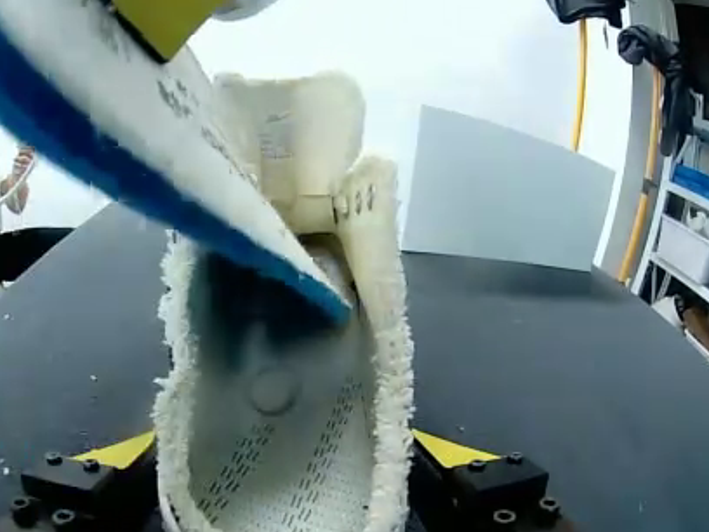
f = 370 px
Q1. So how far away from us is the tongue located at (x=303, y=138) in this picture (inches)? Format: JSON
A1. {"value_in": 7.5}

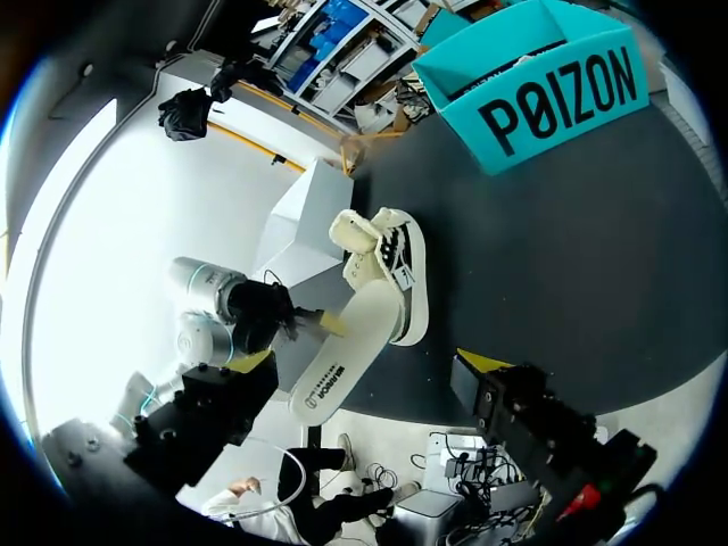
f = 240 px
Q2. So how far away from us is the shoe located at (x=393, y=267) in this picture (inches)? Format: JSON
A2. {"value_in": 13.7}

